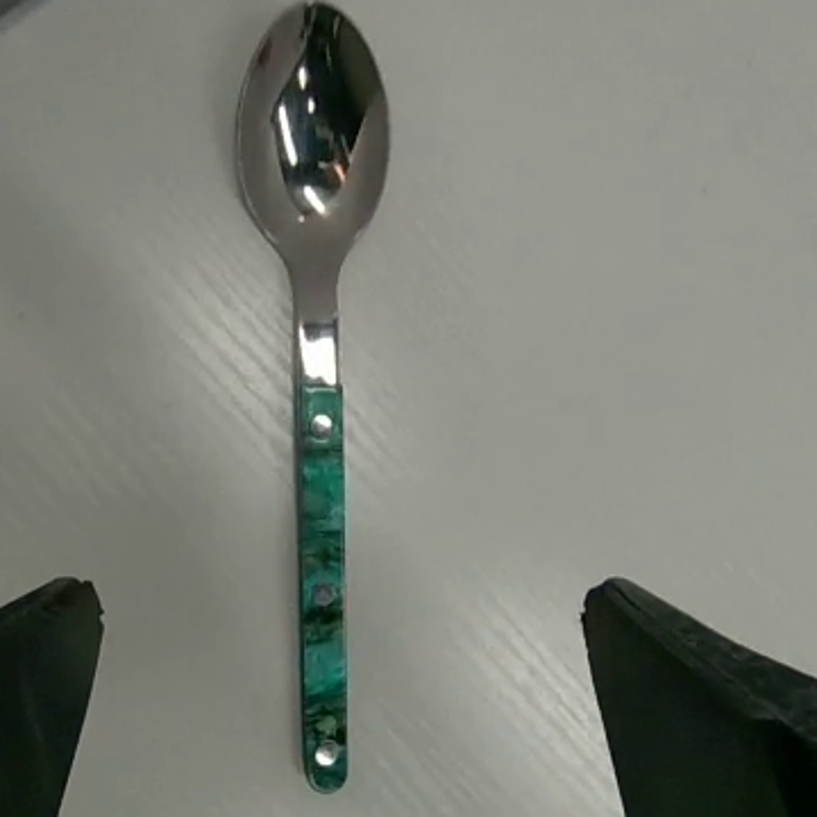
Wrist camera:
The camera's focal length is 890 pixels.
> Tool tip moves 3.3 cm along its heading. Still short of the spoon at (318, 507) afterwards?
yes
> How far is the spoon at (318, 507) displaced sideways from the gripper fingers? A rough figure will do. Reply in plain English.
Compared with the fingertips, the spoon at (318, 507) sits off to the side by 1 cm to the left.
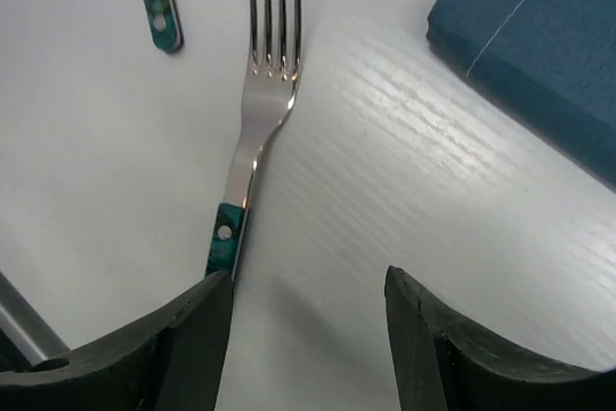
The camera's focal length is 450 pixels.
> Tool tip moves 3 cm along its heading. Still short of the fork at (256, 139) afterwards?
yes
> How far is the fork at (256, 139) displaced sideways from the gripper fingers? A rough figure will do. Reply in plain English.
Compared with the fingertips, the fork at (256, 139) sits off to the side by 2 cm to the left.
